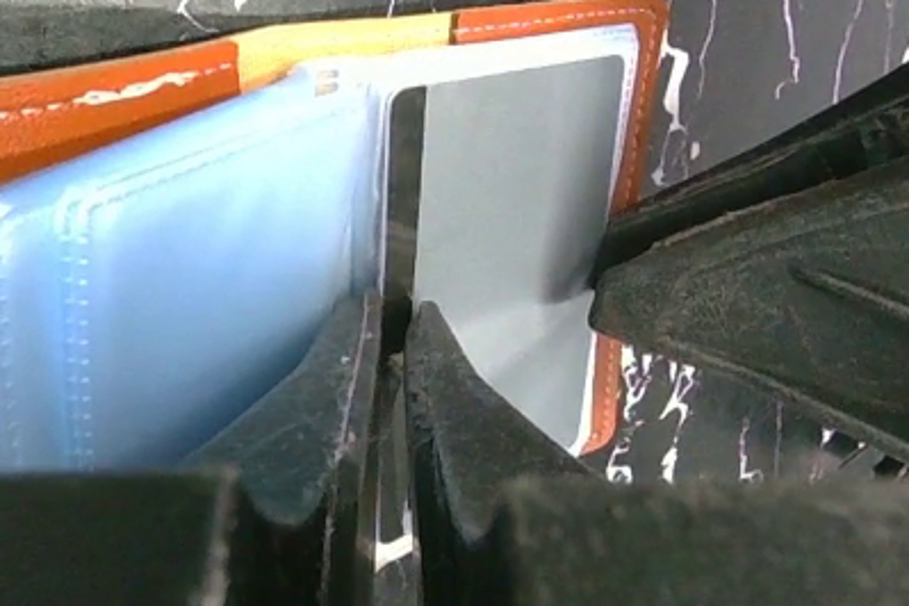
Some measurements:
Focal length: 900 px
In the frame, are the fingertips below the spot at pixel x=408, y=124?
Yes.
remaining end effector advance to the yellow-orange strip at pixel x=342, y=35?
0.9 inches.
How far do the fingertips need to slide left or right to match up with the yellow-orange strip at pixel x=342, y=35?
0.3 inches left.
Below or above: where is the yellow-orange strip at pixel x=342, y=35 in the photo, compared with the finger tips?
Above.
